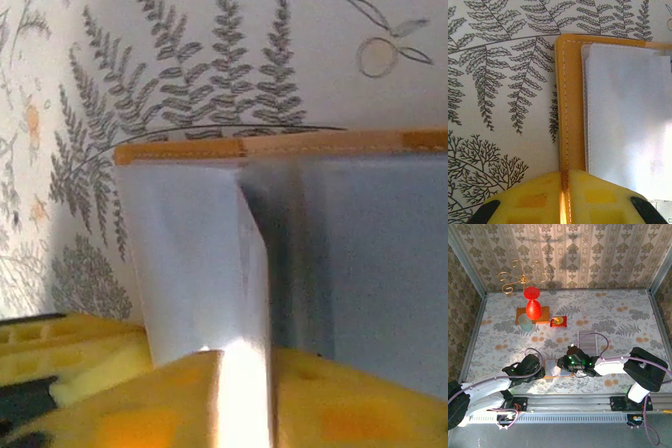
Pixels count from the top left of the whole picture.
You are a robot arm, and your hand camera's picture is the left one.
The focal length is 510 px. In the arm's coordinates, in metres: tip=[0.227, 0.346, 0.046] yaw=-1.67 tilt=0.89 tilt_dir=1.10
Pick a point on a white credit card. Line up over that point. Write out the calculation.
White credit card: pixel (193, 261)
Going straight down, the gripper lands at: (327, 337)
Offset right in the picture ≈ -0.044 m
Offset up in the picture ≈ 0.008 m
Picture right, in the arm's axes = (cos(yaw), sin(yaw)) = (cos(-1.67), sin(-1.67)) = (-0.099, -0.995)
Picture up, in the arm's axes = (-sin(yaw), cos(yaw)) = (0.995, -0.099)
Move = offset right · picture right + offset up · picture up = -0.044 · (-0.099, -0.995) + 0.008 · (0.995, -0.099) = (0.012, 0.043) m
Target = tip + move = (0.227, 0.346) + (0.012, 0.043) = (0.239, 0.389) m
Distance to move = √(0.012² + 0.043²) = 0.045 m
Lined up already (within 0.02 m)? 0.045 ≥ 0.02, so no
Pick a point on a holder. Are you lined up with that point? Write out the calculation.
Holder: pixel (381, 142)
Going straight down, the gripper lands at: (327, 337)
Offset right in the picture ≈ 0.009 m
Offset up in the picture ≈ 0.042 m
Picture right, in the arm's axes = (cos(yaw), sin(yaw)) = (cos(-1.67), sin(-1.67)) = (-0.099, -0.995)
Picture up, in the arm's axes = (-sin(yaw), cos(yaw)) = (0.995, -0.099)
Move = offset right · picture right + offset up · picture up = 0.009 · (-0.099, -0.995) + 0.042 · (0.995, -0.099) = (0.041, -0.013) m
Target = tip + move = (0.227, 0.346) + (0.041, -0.013) = (0.268, 0.333) m
Distance to move = √(0.041² + (-0.013)²) = 0.043 m
Lined up (within 0.02 m)? 0.043 ≥ 0.02, so no
